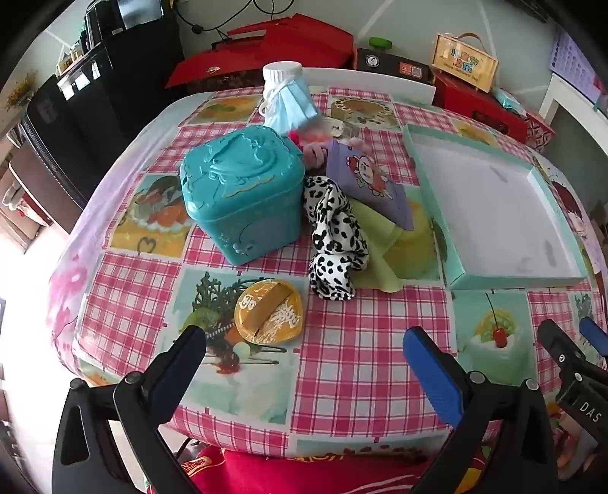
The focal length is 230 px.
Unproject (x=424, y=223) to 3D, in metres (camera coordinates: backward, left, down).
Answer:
(-0.215, -0.125, -0.039)

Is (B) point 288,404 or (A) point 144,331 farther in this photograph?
(A) point 144,331

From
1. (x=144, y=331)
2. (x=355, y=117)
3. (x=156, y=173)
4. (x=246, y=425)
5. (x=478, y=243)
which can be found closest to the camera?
(x=246, y=425)

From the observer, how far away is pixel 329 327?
172mm

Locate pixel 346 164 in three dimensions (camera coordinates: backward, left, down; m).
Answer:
(-0.183, -0.037, -0.082)

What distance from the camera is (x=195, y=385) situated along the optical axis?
0.485ft

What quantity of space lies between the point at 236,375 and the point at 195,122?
1.299 feet

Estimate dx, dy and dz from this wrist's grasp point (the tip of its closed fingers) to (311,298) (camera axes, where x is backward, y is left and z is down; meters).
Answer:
(-0.055, -0.007, -0.006)

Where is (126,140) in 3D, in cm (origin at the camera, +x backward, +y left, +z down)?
(-55.8, 61.8, -42.3)

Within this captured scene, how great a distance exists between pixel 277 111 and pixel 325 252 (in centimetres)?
18.6

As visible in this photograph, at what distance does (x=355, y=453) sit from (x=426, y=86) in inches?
25.44

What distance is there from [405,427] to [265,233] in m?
0.180

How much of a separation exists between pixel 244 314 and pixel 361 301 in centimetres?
9.2

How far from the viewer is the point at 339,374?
15.2 cm

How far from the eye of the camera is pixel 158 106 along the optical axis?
49.2cm

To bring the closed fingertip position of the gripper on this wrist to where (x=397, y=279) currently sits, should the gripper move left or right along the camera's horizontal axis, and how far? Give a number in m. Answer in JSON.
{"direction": "right", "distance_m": 0.074}

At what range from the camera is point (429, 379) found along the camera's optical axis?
73mm

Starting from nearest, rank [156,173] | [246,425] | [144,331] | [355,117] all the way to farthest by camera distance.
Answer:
[246,425] < [144,331] < [156,173] < [355,117]

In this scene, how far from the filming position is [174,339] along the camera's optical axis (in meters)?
0.169

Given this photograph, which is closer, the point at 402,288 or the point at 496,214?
the point at 402,288

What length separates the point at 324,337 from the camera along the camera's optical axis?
0.551 feet

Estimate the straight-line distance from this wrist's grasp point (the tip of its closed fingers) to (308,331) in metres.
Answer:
0.045

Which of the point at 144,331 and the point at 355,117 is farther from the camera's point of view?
the point at 355,117

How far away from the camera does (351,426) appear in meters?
0.130

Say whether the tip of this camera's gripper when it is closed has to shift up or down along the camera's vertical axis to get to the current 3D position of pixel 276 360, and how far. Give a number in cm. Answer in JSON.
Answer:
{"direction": "down", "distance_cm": 3.7}

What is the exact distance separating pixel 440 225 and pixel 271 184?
0.156 m

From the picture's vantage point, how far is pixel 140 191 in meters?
0.247
